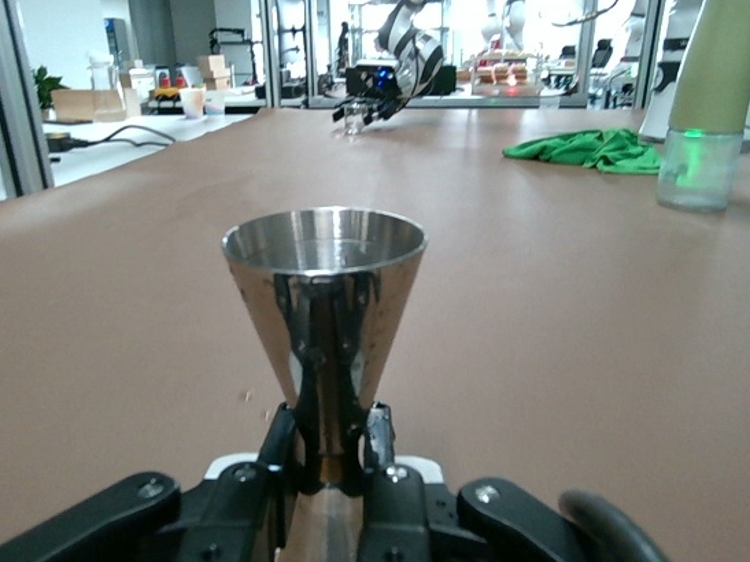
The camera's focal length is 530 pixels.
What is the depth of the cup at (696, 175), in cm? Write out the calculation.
True size ~ 8.4 cm
Endpoints: (690, 210), (705, 132)
Size in pixels = sqrt((705 - 690)**2 + (210 - 132)**2) = 79 px
Depth = focal length * true size / size in pixels = 530 * 8.4 / 79 = 56.4 cm
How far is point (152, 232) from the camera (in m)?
0.528
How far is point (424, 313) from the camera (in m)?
0.356
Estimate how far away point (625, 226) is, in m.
0.531
